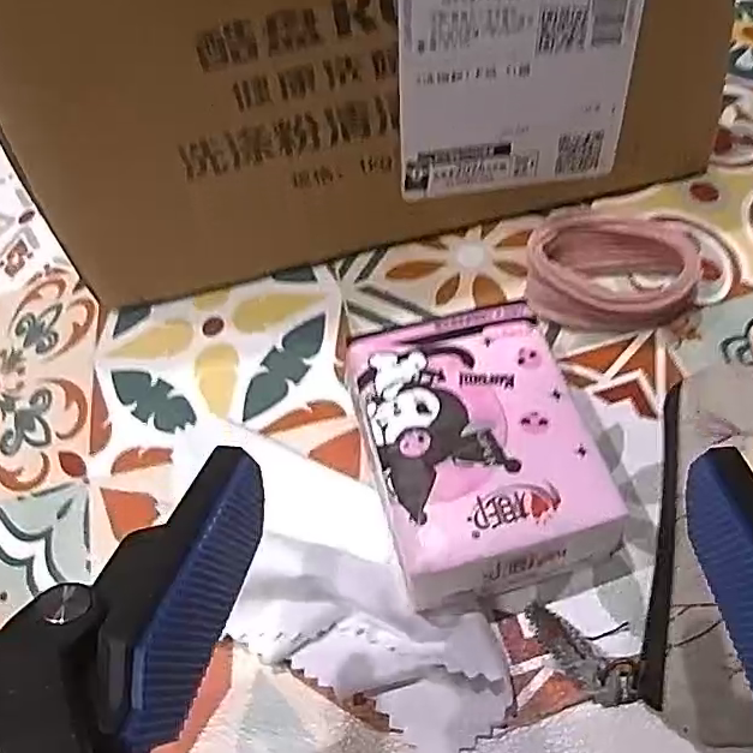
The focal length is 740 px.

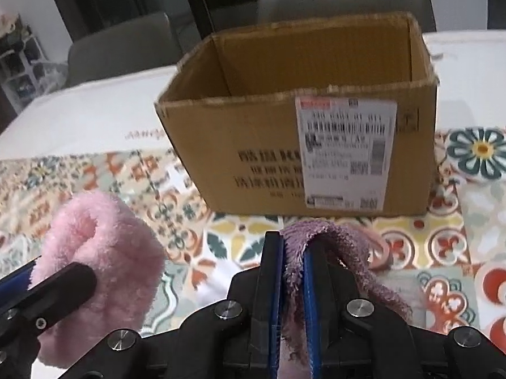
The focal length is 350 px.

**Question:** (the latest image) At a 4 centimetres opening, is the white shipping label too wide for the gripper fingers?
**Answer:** yes

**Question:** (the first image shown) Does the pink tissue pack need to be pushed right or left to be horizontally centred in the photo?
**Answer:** left

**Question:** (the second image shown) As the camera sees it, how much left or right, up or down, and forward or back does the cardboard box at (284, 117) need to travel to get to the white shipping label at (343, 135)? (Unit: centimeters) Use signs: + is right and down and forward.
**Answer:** (4.5, 1.3, 0.2)

